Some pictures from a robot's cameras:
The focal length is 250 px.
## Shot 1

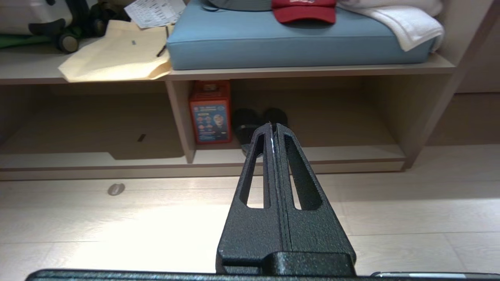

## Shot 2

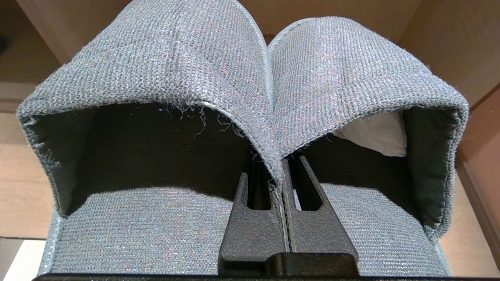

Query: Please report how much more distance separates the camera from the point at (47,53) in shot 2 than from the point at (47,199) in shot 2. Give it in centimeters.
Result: 20.8
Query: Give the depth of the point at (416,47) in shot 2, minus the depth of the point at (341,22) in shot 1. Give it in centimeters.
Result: 33.1
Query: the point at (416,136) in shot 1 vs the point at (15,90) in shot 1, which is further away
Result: point at (15,90) in shot 1
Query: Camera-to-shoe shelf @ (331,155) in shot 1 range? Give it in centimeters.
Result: 93.7
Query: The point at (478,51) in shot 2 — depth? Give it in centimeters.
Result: 74.4
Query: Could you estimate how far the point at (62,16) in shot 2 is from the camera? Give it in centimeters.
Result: 62.6
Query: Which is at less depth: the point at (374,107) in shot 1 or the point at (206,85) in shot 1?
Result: point at (206,85) in shot 1
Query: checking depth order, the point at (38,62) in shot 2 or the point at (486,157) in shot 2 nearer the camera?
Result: point at (486,157) in shot 2
